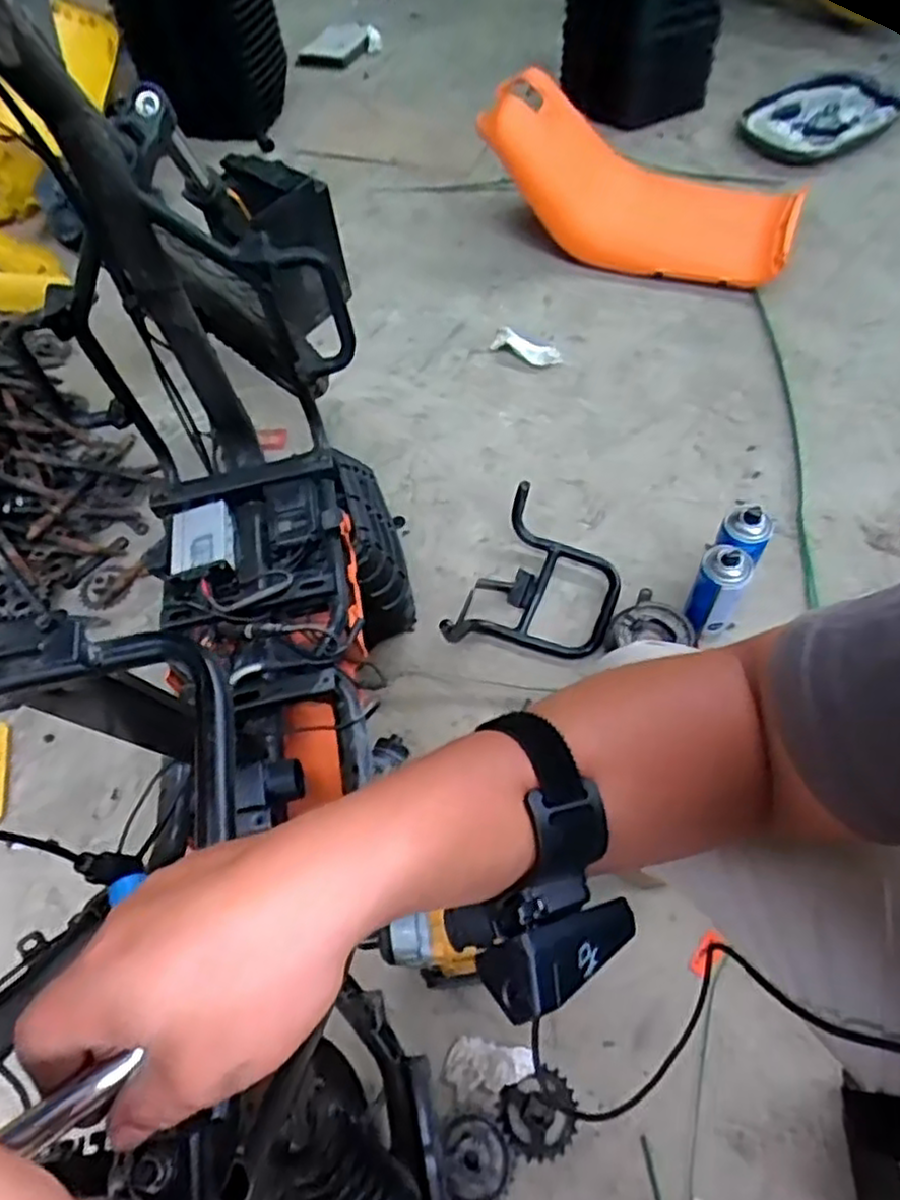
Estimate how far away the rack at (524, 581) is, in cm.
98.9
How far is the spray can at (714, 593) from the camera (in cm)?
93.1
